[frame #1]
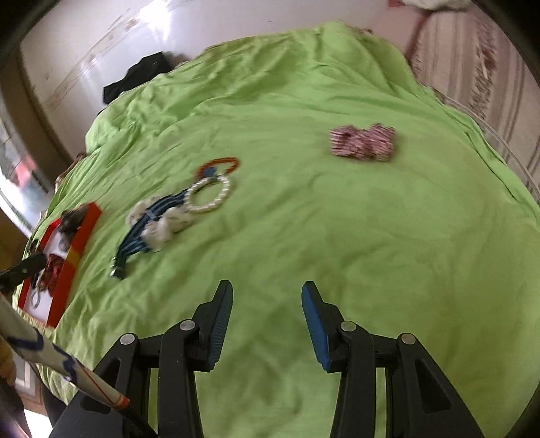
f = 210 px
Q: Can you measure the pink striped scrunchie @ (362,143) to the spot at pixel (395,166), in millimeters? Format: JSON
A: {"answer_mm": 49}
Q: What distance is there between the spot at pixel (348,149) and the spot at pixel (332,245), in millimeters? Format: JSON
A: {"answer_mm": 136}
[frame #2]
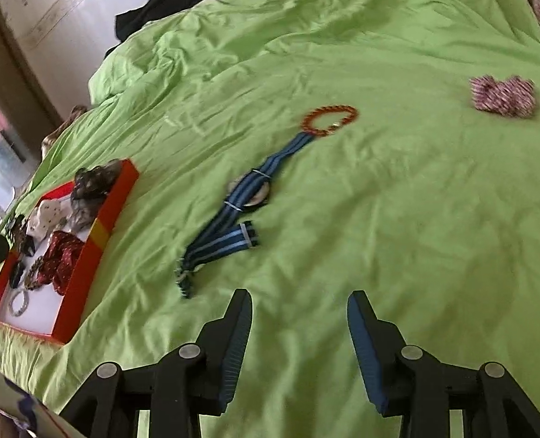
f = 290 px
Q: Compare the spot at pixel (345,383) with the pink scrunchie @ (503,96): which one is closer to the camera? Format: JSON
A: {"answer": "spot at pixel (345,383)"}
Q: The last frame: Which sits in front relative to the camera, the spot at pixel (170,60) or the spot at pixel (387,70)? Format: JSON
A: {"answer": "spot at pixel (387,70)"}
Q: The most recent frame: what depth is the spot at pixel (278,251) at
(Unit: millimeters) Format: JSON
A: {"answer_mm": 216}
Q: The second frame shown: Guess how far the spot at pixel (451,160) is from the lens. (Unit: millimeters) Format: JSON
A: {"answer_mm": 214}
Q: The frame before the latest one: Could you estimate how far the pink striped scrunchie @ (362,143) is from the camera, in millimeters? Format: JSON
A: {"answer_mm": 217}
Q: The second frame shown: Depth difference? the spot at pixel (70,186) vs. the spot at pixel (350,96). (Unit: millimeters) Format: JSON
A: {"answer_mm": 79}
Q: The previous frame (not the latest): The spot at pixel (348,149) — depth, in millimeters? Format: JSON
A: {"answer_mm": 232}
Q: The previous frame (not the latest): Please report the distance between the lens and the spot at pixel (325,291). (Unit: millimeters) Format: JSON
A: {"answer_mm": 157}
